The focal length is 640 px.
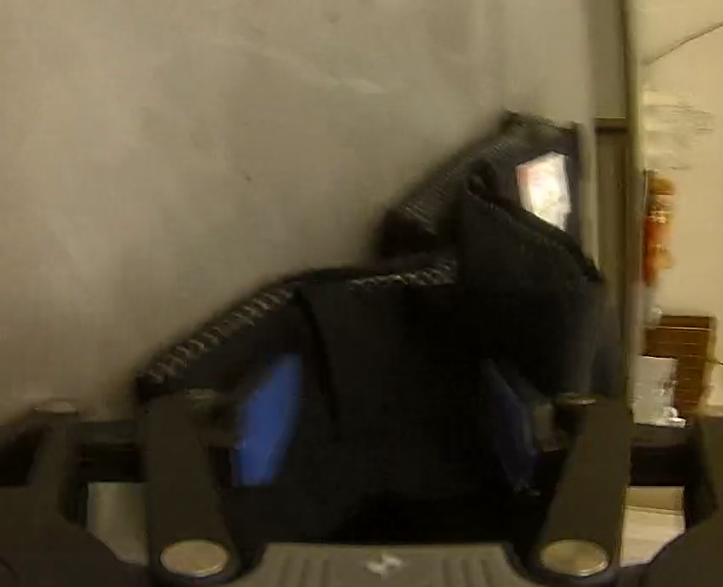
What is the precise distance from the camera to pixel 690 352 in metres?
1.950

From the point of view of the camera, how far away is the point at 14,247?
0.365ft

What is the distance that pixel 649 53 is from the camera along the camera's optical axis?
1680mm

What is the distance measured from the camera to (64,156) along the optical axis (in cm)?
11.8

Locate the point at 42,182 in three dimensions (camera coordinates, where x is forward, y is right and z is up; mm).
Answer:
(115, -63, 20)

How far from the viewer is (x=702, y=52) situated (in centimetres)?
160.7

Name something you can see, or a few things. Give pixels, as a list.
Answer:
- grey stone-topped table [177, 27]
- black mesh-lined garment [469, 258]

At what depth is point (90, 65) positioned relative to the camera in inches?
4.69

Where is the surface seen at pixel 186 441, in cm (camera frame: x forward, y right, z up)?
(8.7, -2.5, -2.1)

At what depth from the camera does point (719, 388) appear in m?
1.997

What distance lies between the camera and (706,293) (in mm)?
1914

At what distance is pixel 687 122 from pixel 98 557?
2.009m
